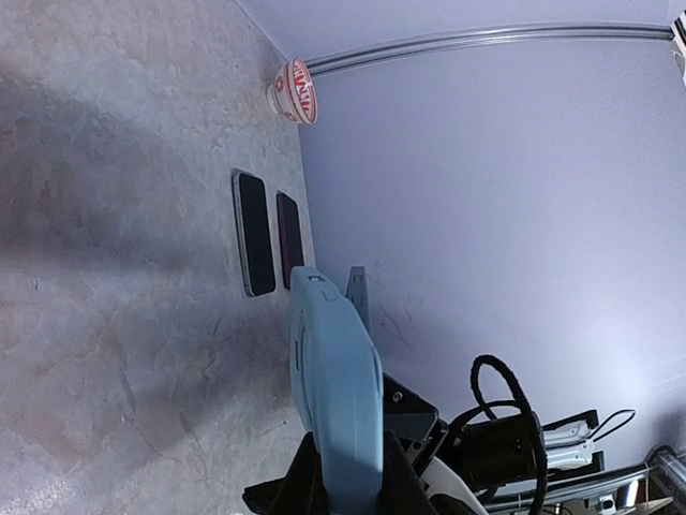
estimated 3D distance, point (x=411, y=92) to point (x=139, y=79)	59.5 cm
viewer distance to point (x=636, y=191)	62.4 cm
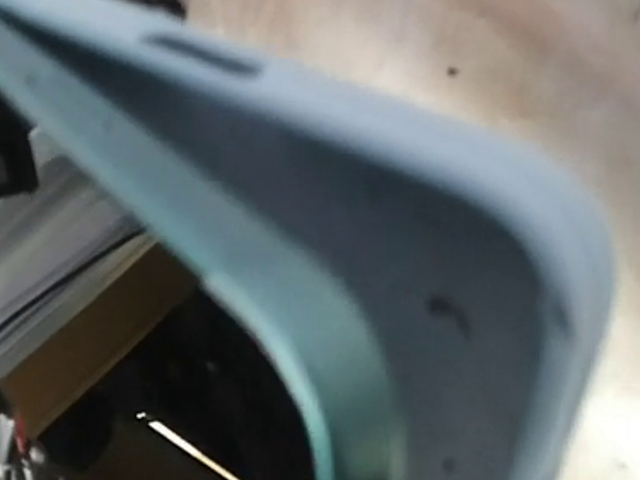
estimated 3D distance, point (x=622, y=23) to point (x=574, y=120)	2.2 cm
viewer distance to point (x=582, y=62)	17.0 cm
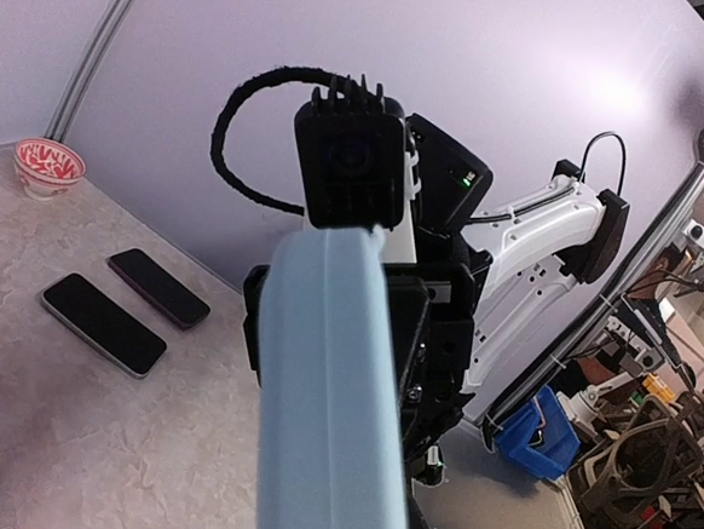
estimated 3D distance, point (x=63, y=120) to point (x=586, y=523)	260.7 cm
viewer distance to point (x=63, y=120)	65.1 cm
